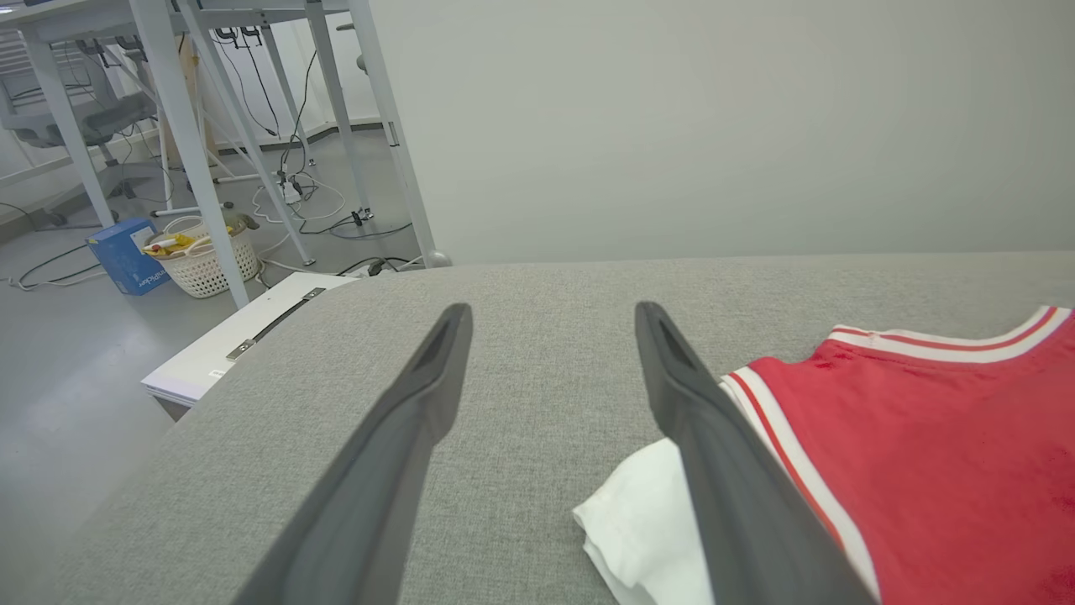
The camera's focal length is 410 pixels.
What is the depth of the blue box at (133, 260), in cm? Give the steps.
Physical size ≈ 21.1 cm
Edges: (115, 224), (148, 290)
Size in pixels = √((148 − 115)² + (290 − 224)²) = 74 px
Distance from the camera = focal length × physical size / size in pixels = 410 × 21.1 / 74 = 116.9 cm
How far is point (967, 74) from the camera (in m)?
0.427
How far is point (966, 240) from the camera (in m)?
0.529
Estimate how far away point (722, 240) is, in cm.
59.3
